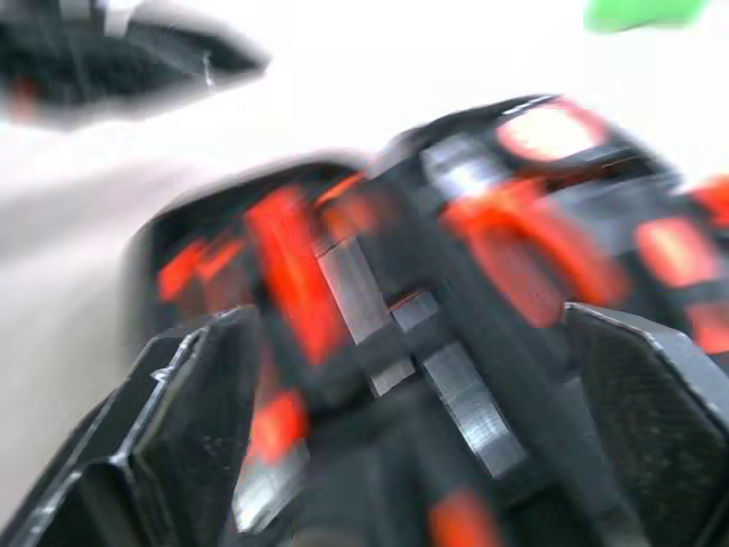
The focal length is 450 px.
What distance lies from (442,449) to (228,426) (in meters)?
0.125

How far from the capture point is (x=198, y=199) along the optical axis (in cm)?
25.3

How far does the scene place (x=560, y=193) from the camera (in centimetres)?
24.8

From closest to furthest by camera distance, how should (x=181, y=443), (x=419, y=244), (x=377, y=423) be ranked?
(x=181, y=443) → (x=377, y=423) → (x=419, y=244)

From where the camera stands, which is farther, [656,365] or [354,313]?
[354,313]

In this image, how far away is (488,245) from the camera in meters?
0.230

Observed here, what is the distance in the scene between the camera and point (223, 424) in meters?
0.077

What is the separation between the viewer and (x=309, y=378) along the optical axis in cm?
20.2

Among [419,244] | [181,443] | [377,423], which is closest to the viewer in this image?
[181,443]

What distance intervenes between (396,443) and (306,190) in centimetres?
15.1

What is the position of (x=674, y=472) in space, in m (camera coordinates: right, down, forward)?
(0.045, 0.028, 0.064)

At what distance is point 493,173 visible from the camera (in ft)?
0.856

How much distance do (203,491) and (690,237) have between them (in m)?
0.247

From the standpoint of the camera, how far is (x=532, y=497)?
0.173 metres

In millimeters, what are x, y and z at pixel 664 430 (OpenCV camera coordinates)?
(44, 22, 66)

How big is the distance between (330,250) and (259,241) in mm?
40

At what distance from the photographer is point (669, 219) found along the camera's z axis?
228mm

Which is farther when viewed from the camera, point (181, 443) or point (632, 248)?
point (632, 248)

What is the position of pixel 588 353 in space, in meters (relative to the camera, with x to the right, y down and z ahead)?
(0.046, 0.015, 0.091)

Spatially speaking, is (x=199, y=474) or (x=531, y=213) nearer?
(x=199, y=474)

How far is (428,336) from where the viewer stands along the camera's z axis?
21.0 centimetres

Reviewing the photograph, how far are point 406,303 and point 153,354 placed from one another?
16.2 cm

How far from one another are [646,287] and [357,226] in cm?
14.5
